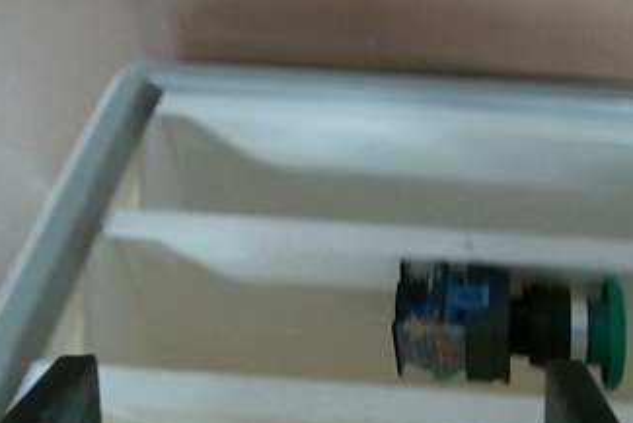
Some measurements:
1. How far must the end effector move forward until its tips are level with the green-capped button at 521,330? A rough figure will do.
9 cm.
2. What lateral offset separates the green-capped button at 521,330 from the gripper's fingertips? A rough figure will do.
Right by 6 cm.
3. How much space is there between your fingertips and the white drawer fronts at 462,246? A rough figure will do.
11 cm.
